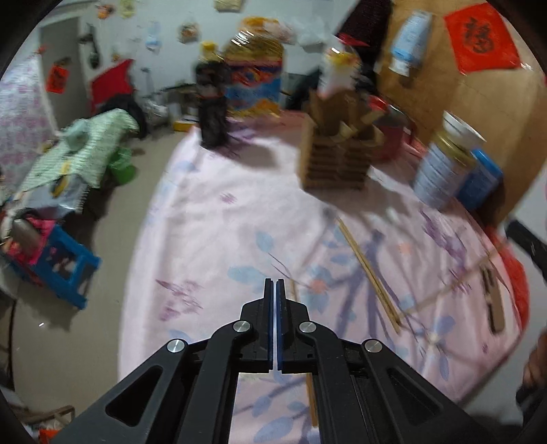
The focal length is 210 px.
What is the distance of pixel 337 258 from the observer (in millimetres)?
325

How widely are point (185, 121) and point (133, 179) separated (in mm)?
903

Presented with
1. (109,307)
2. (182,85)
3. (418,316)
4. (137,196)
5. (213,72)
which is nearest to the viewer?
(418,316)

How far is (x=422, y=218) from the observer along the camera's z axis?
402mm

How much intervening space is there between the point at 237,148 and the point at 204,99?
151mm

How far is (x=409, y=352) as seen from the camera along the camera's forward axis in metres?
0.231

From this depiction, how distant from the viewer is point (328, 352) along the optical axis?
0.213 ft

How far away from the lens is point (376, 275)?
1.015 feet

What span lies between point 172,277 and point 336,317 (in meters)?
0.241

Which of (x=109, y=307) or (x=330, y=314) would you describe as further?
(x=109, y=307)

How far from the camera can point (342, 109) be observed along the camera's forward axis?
330 mm

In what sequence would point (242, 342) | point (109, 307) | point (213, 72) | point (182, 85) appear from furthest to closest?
1. point (182, 85)
2. point (109, 307)
3. point (213, 72)
4. point (242, 342)

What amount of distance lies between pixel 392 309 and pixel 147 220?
0.450m

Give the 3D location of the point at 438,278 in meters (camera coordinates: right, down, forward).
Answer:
(0.318, 0.090, 0.310)

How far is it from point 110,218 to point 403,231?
1732 millimetres

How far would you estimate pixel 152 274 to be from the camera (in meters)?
0.272

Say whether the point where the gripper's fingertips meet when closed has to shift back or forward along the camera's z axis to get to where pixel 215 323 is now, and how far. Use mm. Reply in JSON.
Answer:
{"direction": "forward", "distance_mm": 118}

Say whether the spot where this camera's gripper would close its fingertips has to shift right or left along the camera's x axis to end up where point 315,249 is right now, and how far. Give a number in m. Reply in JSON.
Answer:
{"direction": "right", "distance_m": 0.065}

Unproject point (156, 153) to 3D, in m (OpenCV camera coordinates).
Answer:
(-1.152, -0.767, 1.707)

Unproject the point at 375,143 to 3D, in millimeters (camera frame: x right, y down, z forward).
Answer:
(190, -167, 336)

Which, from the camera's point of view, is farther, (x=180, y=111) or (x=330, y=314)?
(x=180, y=111)

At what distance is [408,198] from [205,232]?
18.02 inches

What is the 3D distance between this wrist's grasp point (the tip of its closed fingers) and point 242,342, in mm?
58

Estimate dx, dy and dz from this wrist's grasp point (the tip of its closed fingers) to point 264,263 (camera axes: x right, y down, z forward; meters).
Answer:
(-0.015, 0.012, 0.178)

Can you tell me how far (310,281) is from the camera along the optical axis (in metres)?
0.298

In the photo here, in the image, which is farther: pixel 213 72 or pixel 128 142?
pixel 128 142

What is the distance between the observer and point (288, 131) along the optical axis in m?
0.543
